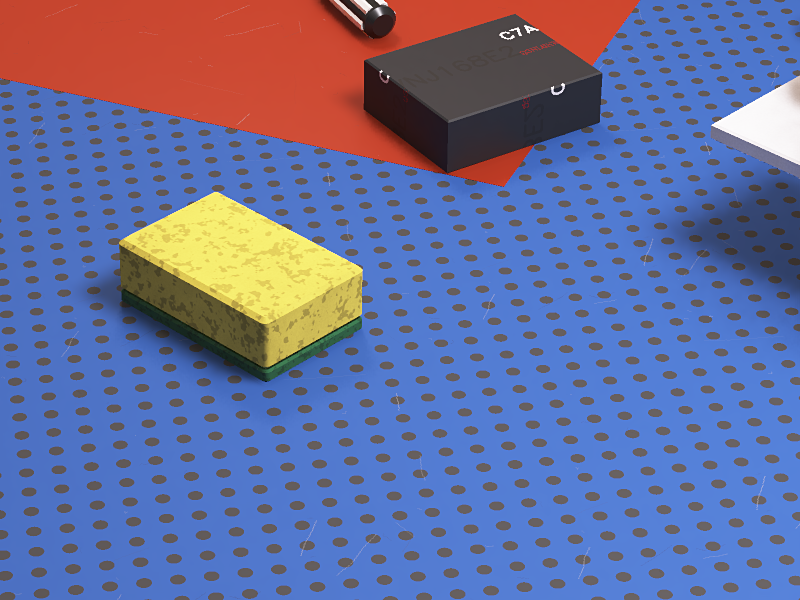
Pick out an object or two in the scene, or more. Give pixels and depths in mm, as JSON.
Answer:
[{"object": "box", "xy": [482, 92], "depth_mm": 1369}]

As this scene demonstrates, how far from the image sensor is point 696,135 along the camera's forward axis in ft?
4.577

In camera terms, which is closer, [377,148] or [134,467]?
[134,467]

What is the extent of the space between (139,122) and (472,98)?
15.9 centimetres

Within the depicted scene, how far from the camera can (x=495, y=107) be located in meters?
1.359

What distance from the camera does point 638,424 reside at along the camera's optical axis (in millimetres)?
1200

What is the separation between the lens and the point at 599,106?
4.584 feet

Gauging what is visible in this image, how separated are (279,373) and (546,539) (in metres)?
0.150

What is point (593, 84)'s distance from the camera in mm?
1388

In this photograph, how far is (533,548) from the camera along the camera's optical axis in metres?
1.131

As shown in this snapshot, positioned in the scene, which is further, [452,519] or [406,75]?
[406,75]

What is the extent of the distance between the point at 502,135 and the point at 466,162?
21mm

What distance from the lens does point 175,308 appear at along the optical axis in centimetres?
124.3

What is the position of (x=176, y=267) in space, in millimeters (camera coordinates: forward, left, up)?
(1236, 93, 13)

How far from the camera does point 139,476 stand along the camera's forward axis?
3.826ft

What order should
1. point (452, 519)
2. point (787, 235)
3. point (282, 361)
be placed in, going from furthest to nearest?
point (787, 235) > point (282, 361) > point (452, 519)

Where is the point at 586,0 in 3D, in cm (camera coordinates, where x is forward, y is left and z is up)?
(150.8, -9.4, 15.2)

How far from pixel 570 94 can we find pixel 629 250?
106 millimetres
